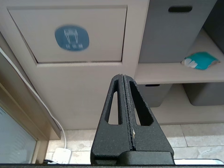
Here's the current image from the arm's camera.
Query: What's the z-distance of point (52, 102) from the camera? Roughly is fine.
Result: 70 centimeters.
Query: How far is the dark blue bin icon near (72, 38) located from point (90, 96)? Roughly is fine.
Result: 30 centimeters.
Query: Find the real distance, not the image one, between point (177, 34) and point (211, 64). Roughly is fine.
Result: 26 centimeters.
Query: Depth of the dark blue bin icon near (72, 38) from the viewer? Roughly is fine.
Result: 46 centimeters.
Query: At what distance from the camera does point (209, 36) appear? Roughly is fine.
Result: 86 centimeters.
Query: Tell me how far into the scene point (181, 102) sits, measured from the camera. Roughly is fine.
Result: 107 centimeters.
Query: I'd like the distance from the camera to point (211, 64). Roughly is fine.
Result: 71 centimeters.
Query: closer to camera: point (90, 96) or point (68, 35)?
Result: Point (68, 35).
